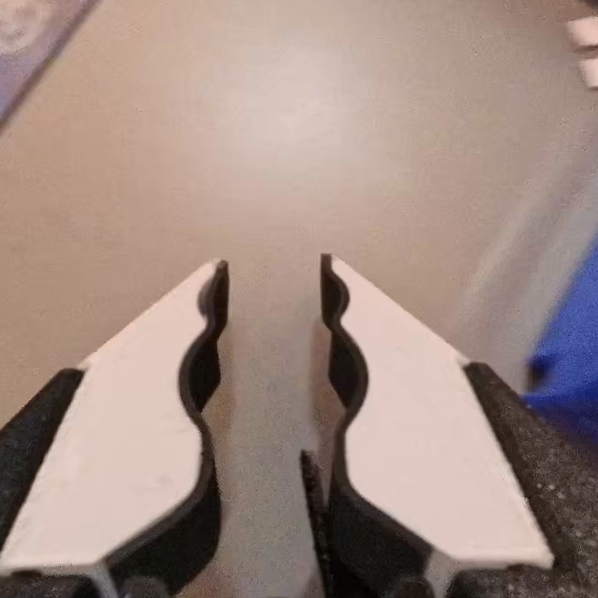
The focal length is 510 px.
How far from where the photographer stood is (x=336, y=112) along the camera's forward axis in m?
0.189

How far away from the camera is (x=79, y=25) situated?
0.192 meters

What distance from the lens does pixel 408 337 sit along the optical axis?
0.333 ft

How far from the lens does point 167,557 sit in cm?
6.8

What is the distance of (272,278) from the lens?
0.178 m

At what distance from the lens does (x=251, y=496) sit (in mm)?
164

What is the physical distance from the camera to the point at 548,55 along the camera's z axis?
196 millimetres

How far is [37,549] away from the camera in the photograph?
0.062 meters
